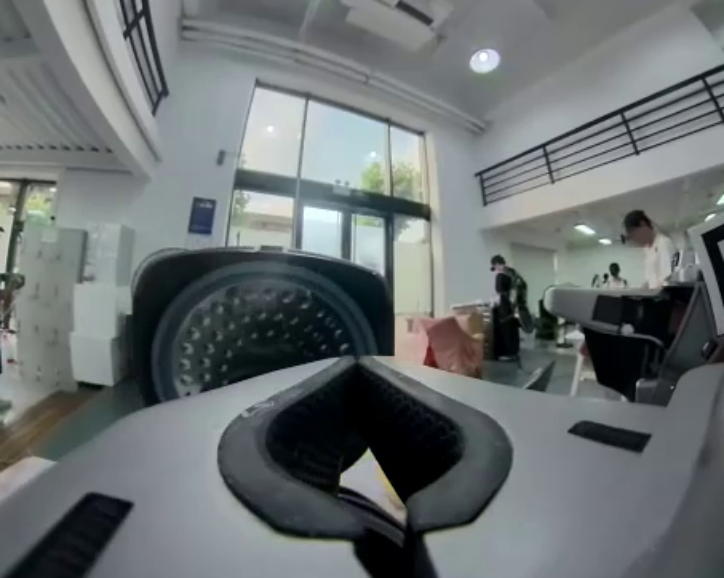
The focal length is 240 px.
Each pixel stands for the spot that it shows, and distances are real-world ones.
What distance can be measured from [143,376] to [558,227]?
239.16 inches

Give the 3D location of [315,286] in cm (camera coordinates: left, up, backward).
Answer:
(4.5, 0.2, -23.4)

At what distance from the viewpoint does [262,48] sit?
2390 millimetres

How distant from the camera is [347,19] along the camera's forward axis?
2.296m

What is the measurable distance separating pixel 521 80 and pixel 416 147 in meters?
2.724

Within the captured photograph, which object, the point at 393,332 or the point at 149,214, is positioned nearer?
the point at 393,332

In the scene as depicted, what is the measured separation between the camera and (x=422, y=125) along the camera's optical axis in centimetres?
425.1

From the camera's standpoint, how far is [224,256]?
200 mm

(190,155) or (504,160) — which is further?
(504,160)

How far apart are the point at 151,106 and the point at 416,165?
15.343ft

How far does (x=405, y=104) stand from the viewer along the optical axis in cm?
389.5

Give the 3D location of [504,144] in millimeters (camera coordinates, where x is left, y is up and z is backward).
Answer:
(-3039, 2893, -4085)

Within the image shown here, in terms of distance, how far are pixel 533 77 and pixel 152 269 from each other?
20.076ft

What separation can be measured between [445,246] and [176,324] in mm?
4511

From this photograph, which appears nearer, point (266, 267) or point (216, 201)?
point (266, 267)

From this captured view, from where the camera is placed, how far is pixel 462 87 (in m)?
3.958

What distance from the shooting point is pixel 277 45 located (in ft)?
7.948

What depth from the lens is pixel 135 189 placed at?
210.7 centimetres

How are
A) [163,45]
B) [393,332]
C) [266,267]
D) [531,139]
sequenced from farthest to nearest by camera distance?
[531,139]
[163,45]
[393,332]
[266,267]

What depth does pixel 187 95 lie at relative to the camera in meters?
2.247

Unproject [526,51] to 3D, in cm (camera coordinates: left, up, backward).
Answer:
(-321.2, 422.5, -267.5)

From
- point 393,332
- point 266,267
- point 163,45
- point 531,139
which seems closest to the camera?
point 266,267

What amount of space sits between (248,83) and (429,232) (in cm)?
413.5
